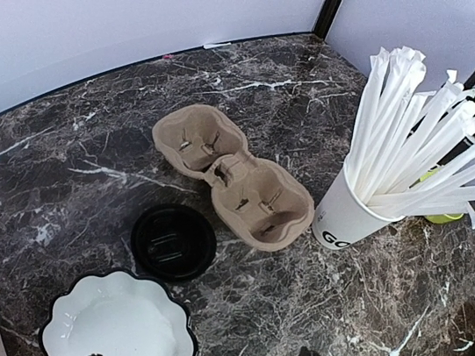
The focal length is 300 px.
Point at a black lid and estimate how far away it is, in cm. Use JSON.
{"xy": [172, 238], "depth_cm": 32.5}
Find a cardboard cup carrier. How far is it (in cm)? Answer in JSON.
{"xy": [262, 203], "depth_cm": 36.6}
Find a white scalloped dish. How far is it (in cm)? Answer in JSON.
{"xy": [118, 316], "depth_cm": 27.9}
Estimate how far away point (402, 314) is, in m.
0.32
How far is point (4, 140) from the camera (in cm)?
38.0
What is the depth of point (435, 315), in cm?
31.6
